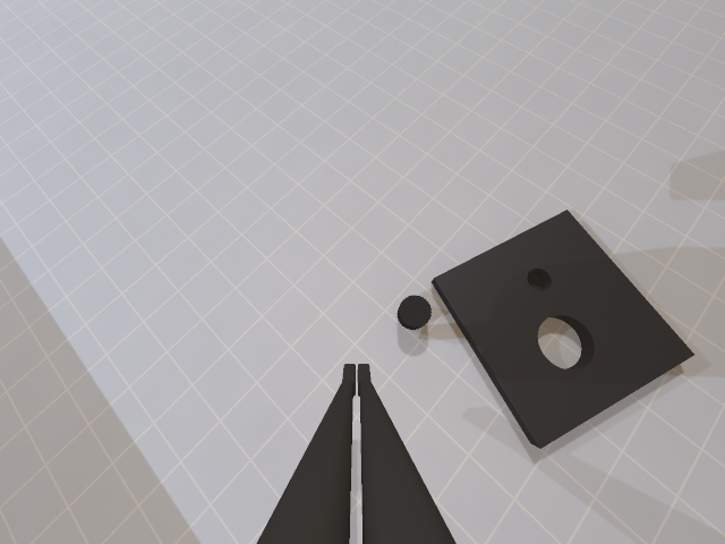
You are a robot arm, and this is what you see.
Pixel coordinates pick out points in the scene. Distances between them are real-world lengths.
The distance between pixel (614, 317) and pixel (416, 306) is 5 in.
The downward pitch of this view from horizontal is 72°.
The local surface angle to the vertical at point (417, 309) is 90°.
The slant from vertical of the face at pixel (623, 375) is 90°.
